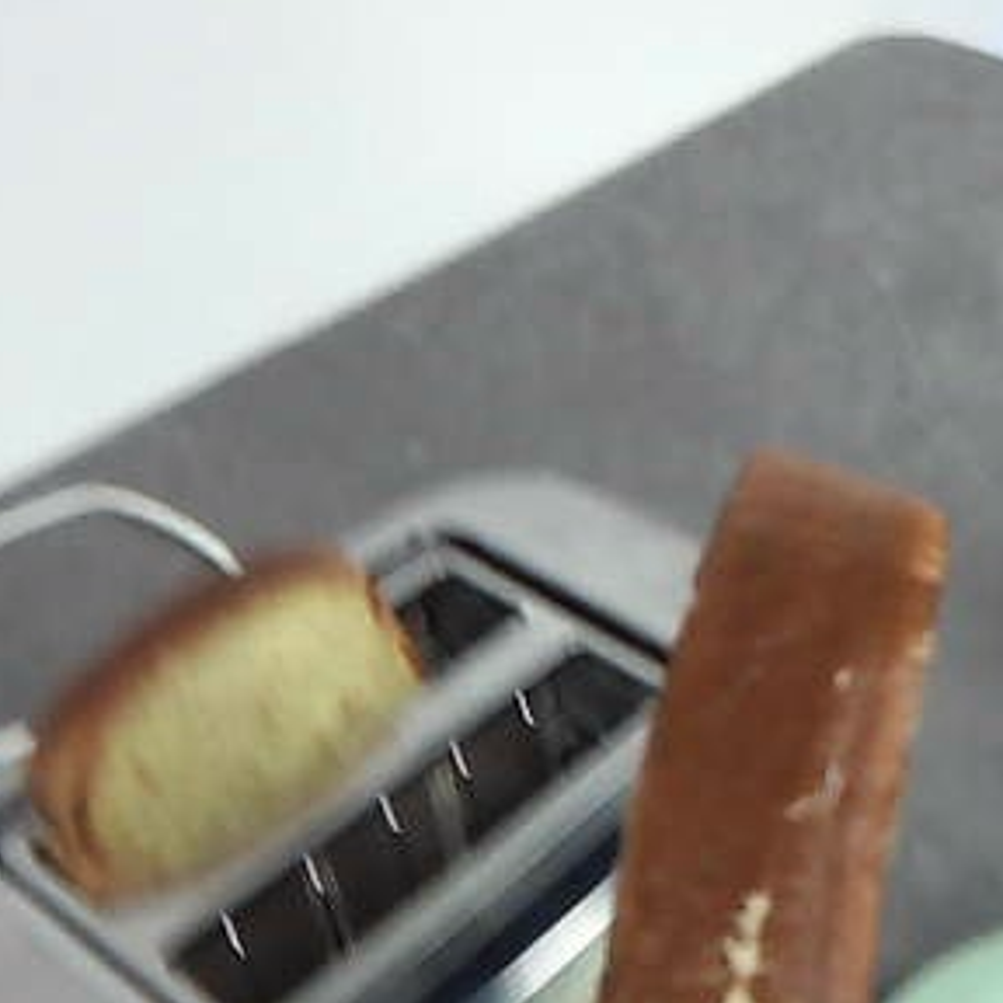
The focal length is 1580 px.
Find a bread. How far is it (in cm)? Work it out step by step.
Position in the image: (231, 712)
Edges: (46, 835), (385, 609)
Size in the image = √((385 - 46)² + (835 - 609)²) = 407 px
True size ≈ 10.0 cm
Depth = focal length · true size / size in the image = 1580 · 10.0 / 407 = 38.8 cm
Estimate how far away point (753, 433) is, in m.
0.830
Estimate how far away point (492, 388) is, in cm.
86.2
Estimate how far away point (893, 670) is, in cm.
8.6
